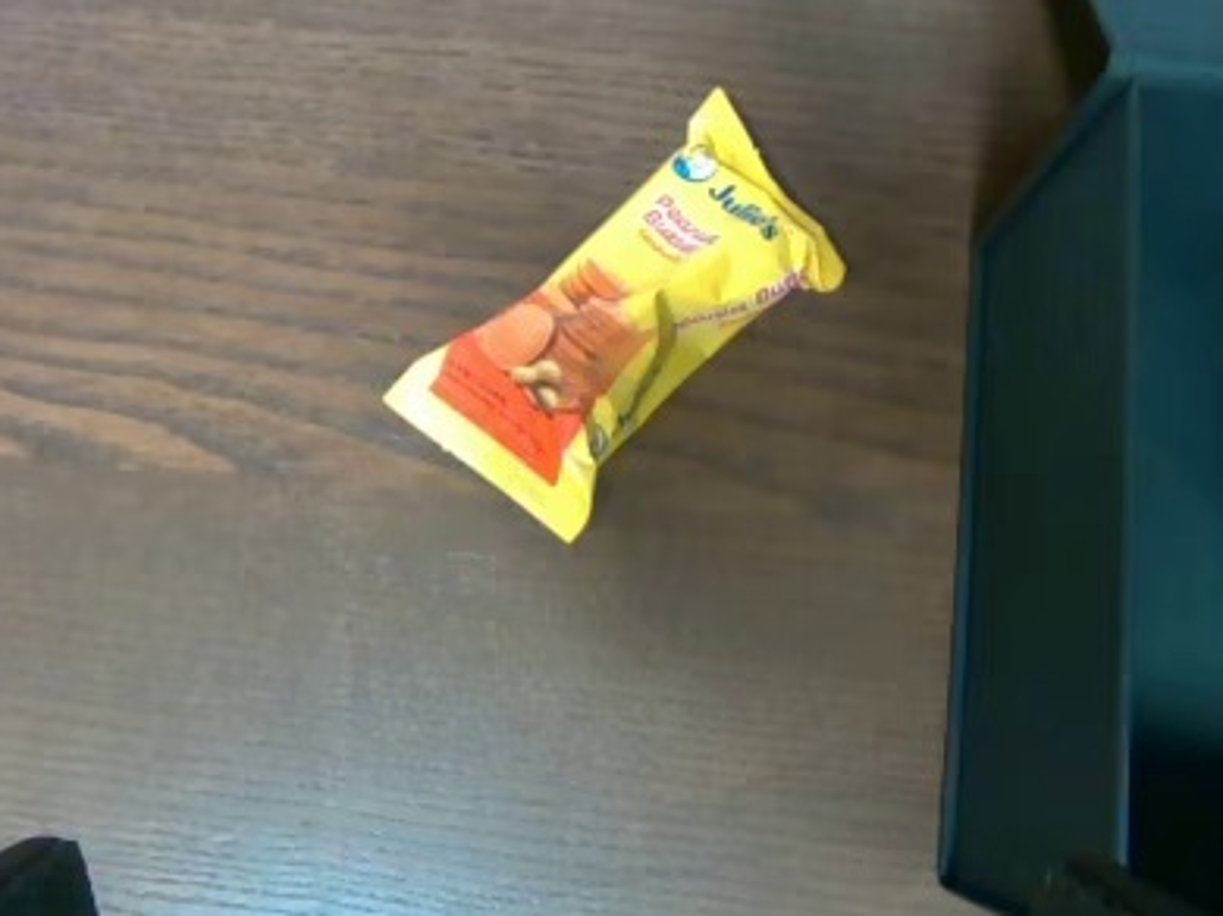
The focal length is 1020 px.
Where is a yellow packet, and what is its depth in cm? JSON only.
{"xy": [550, 381], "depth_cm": 25.8}
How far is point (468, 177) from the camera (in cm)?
30.0
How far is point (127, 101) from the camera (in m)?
0.31
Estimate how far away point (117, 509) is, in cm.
28.5
